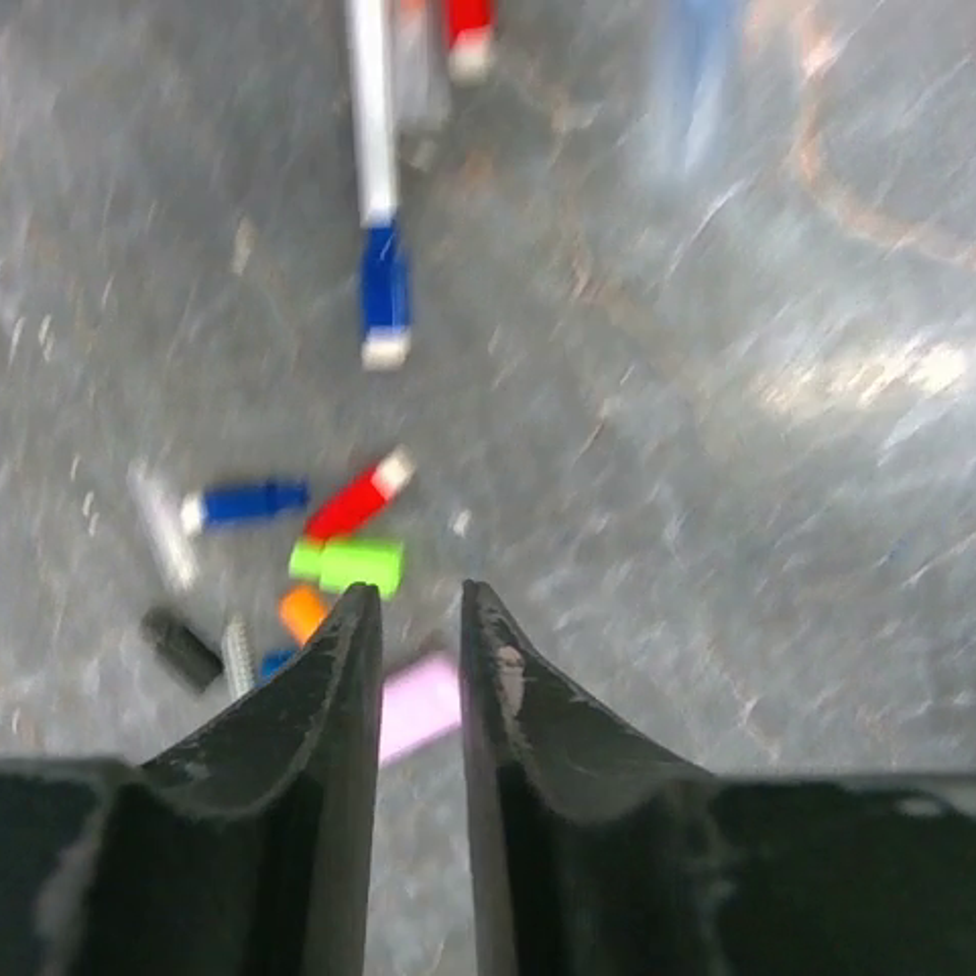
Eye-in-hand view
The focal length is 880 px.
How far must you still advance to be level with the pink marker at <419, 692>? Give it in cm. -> Around 4.9 centimeters.
